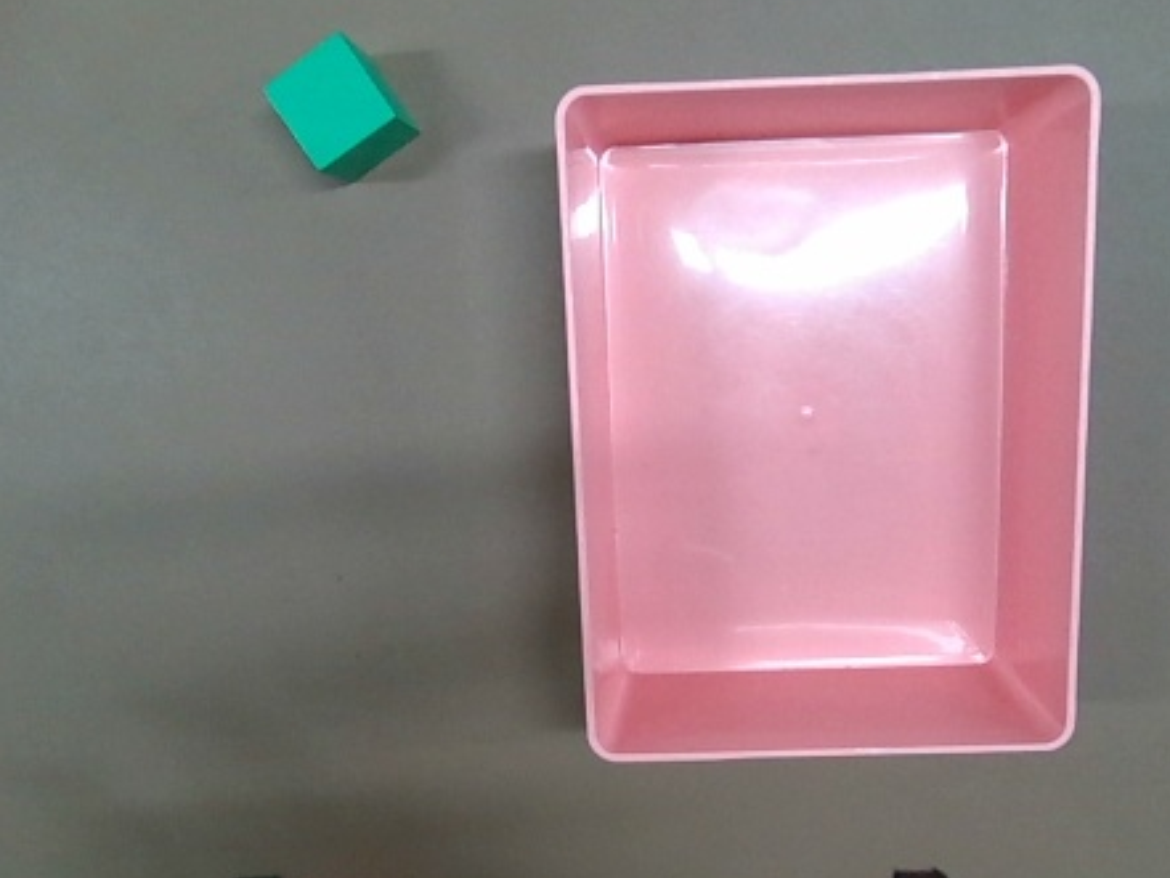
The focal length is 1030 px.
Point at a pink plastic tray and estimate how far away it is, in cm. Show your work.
Position in the image: (826, 86)
Edge pixels: (826, 79), (844, 755)
Size in the image = √((844 − 826)² + (755 − 79)²) = 676 px
Actual size ≈ 32.3 cm
Distance = focal length × actual size / size in the image = 1030 × 32.3 / 676 = 49.2 cm
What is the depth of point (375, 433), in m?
0.586
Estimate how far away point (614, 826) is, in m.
0.629
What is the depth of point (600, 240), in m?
0.558
